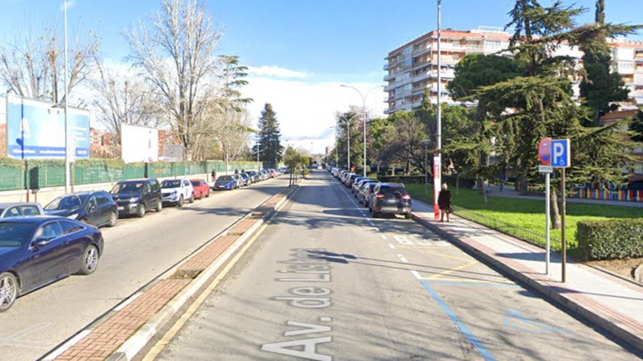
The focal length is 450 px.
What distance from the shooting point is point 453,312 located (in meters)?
7.03

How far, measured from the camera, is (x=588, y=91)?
1665 inches

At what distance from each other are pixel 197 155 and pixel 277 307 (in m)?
54.8

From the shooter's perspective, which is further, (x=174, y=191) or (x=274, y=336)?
(x=174, y=191)

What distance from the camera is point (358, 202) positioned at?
30.5m

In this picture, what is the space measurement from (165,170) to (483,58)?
30.2 m

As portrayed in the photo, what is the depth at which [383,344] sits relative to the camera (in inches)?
220

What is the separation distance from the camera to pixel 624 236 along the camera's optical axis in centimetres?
1063

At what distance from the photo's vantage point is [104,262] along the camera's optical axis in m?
10.6

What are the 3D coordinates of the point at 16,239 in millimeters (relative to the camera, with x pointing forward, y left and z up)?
(7578, 5127, -990)

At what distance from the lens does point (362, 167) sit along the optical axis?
74750 mm

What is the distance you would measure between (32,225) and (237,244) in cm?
547

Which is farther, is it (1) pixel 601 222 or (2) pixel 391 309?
(1) pixel 601 222

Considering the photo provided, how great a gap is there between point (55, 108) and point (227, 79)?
79.1ft

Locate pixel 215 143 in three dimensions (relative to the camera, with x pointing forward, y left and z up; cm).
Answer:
(5378, 1268, 441)

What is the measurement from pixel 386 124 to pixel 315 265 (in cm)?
6787

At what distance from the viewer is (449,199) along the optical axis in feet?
59.4

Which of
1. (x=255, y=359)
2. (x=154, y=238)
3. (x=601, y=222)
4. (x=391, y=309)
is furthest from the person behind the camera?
(x=154, y=238)

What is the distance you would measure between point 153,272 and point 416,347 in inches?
245

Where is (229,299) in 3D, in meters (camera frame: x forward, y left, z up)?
(7.54, 1.55, -2.00)

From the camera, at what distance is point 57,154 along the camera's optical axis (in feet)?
90.5

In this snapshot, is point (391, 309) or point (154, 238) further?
point (154, 238)

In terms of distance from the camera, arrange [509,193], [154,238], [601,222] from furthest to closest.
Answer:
[509,193] > [154,238] > [601,222]
